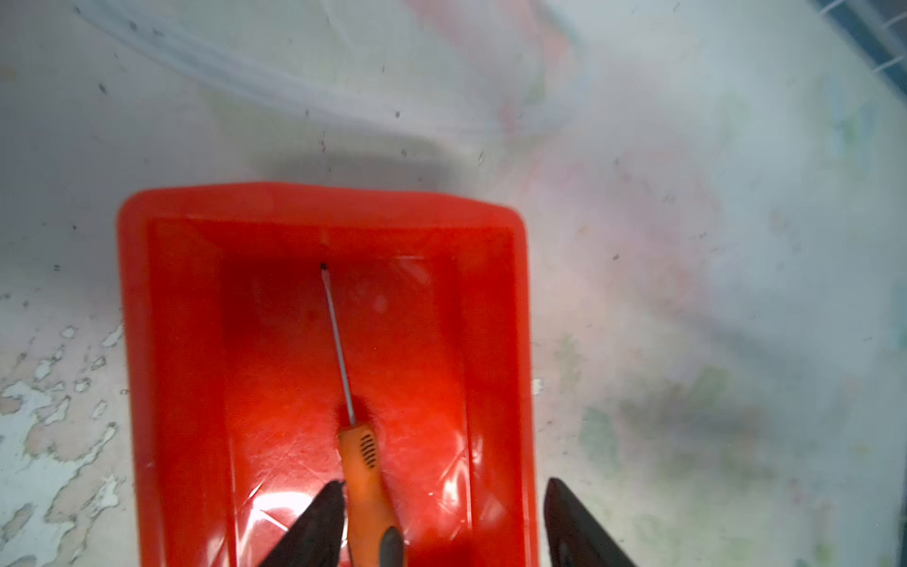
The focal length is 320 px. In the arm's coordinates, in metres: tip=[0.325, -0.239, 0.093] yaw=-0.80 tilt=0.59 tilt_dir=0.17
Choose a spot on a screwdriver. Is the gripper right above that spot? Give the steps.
Screwdriver: at (362, 466)
Going straight down, the gripper lands at: (387, 411)
Error right in the image ≈ -0.013 m
Error up in the image ≈ -0.021 m
Image right, in the arm's axes = (cos(yaw), sin(yaw)) = (cos(-0.80), sin(-0.80)) = (0.697, -0.717)
Image up, in the arm's axes = (-sin(yaw), cos(yaw)) = (0.717, 0.697)
Move = error right × image right + error up × image up = -0.013 × (0.697, -0.717) + (-0.021) × (0.717, 0.697) = (-0.024, -0.005) m
Goal = tip + move = (0.325, -0.239) + (-0.024, -0.005) = (0.301, -0.244) m
Distance to move = √((-0.024)² + (-0.005)²) = 0.025 m
Lined up (within 0.02 m)? 0.025 ≥ 0.02, so no
